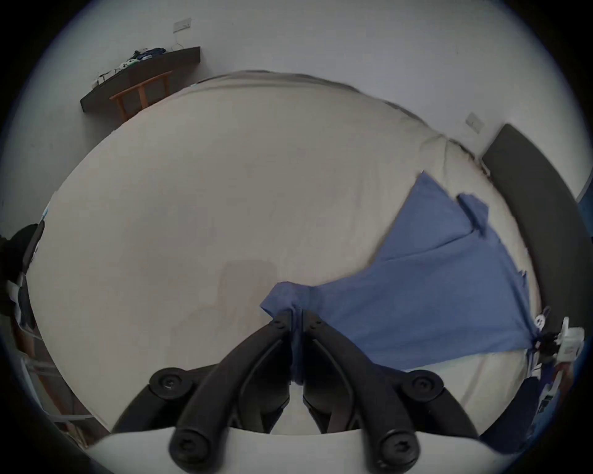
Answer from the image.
[request] Depth-wise, the point at (193, 101) or the point at (220, 146): which comes first?
[reply] point at (220, 146)
[request] Depth to the point at (427, 236), please. Give it in centimeters.
[reply] 22.6
[request] How far apart are the point at (220, 146) and the point at (245, 89) in real space, point to point? Give it in centimeters.
[reply] 45.4
[request] how far is it the point at (193, 101) to the point at (427, 236)
Give it in centimeters.
[reply] 72.0
[request] Less than 40cm between the lens and the point at (375, 307)?
[reply] yes
